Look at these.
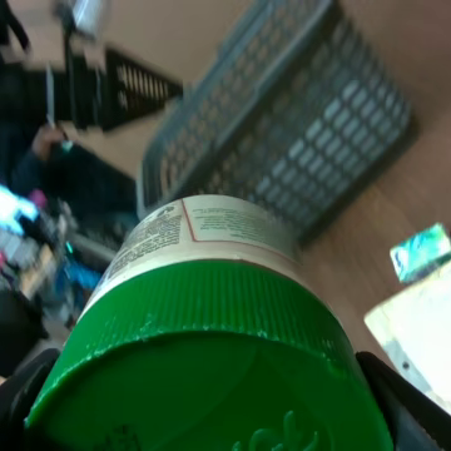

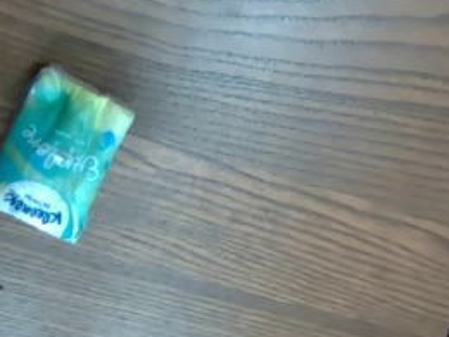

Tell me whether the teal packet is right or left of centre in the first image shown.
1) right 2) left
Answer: 1
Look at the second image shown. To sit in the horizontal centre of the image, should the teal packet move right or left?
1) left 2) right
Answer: 2
